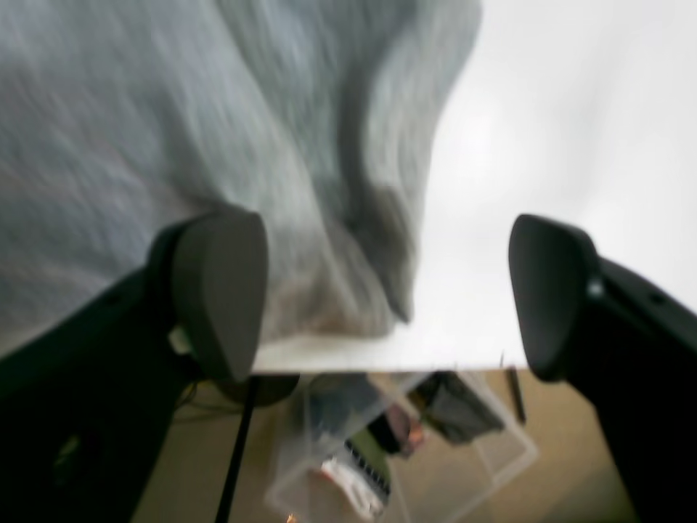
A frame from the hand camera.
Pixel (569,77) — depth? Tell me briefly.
Approximately 0.169m.
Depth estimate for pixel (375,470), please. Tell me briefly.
Pixel (375,470) sits about 0.991m away.
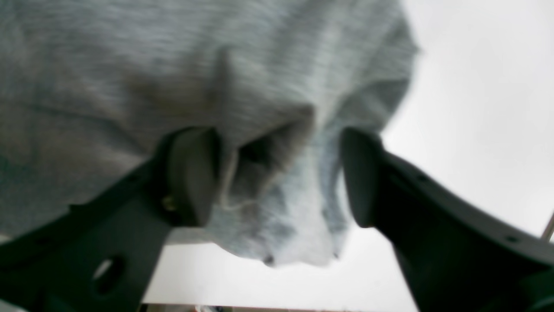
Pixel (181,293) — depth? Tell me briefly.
Approximately 0.203m.
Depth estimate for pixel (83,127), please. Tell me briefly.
Pixel (83,127) sits about 0.122m away.
